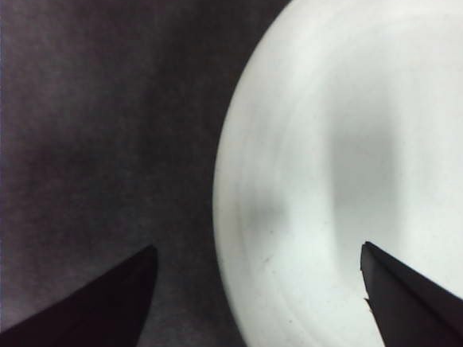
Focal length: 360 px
lateral correction for the white plate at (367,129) = right
the white plate depth from viewpoint = 6 inches
